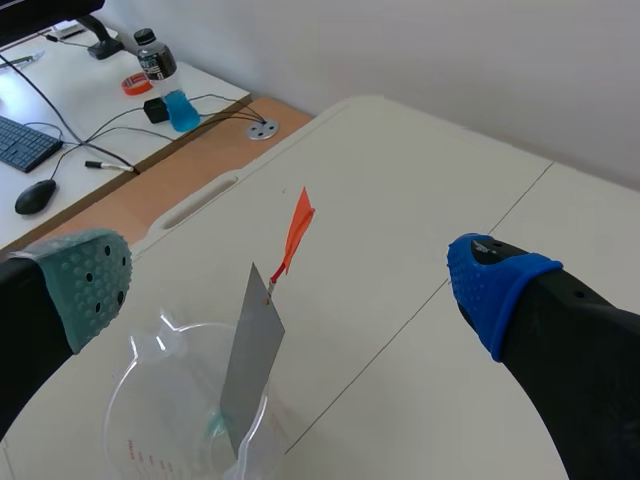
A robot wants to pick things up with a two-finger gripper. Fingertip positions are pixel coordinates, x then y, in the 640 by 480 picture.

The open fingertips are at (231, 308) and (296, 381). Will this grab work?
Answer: Yes

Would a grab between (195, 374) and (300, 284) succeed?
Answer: Yes

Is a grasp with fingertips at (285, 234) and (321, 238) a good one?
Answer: Yes

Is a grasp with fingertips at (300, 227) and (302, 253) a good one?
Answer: No

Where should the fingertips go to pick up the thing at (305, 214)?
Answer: [[284, 238], [318, 242]]

